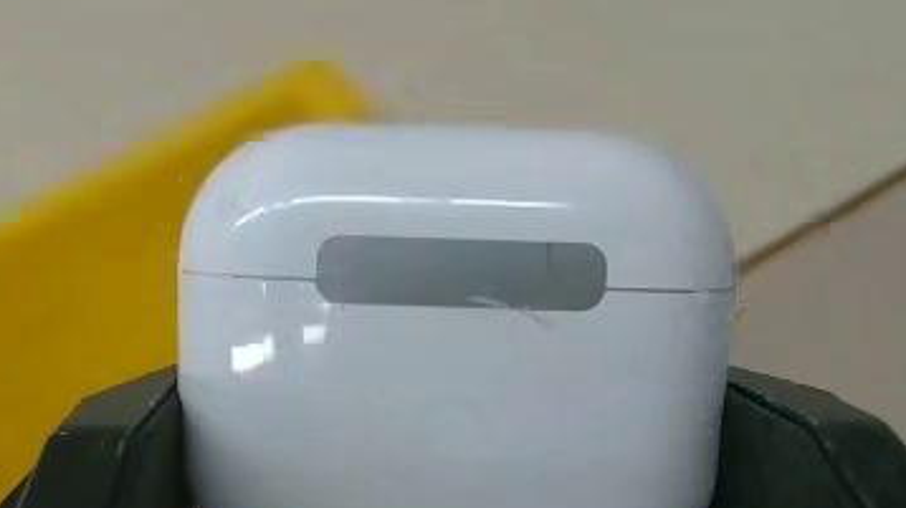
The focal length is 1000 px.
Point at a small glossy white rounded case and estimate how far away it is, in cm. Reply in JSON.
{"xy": [454, 332], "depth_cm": 8.4}
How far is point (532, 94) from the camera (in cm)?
28.9
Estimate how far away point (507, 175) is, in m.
0.085
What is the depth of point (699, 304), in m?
0.084
